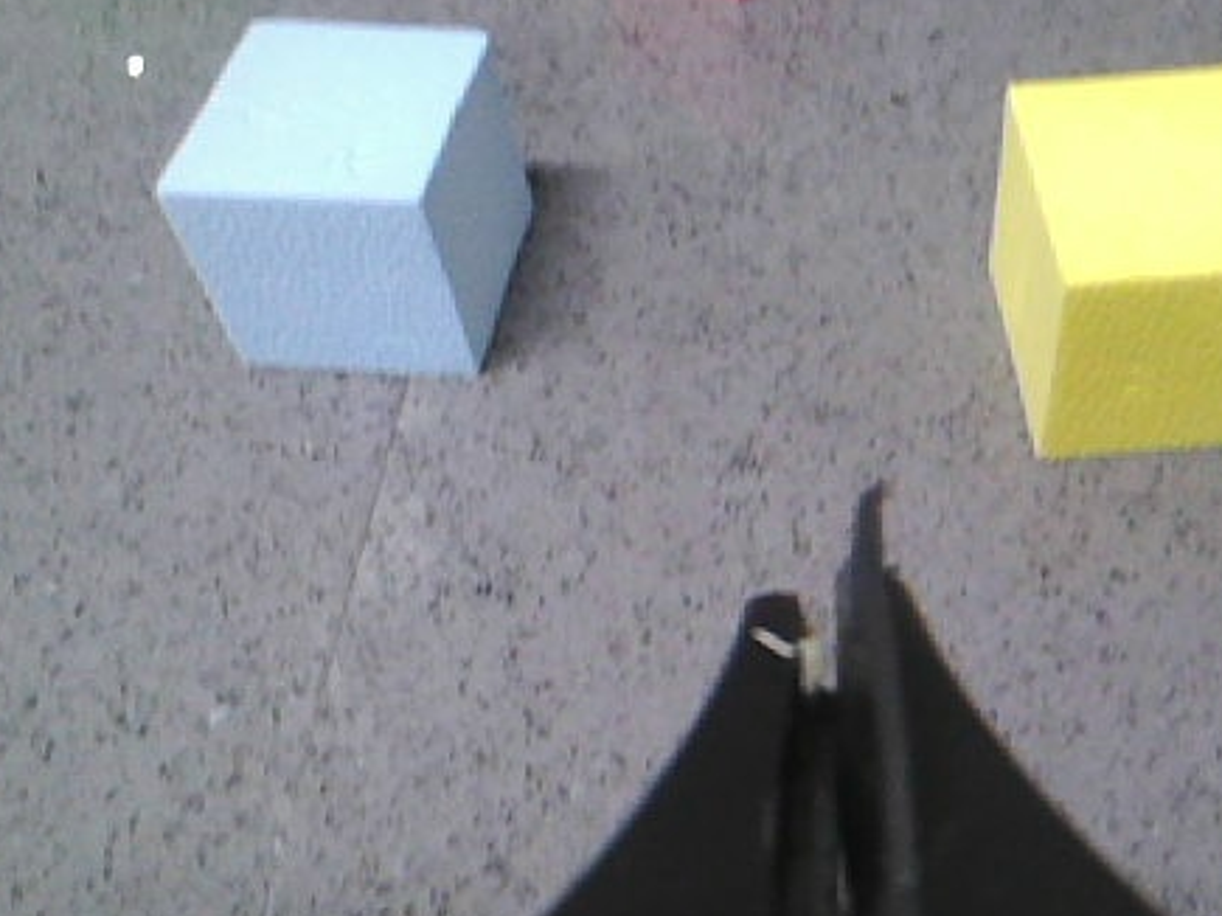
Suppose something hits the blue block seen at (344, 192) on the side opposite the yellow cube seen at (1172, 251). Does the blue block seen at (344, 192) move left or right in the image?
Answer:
Right.
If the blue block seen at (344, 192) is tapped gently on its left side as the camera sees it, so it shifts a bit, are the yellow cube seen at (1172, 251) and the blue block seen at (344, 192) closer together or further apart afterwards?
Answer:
Closer together.
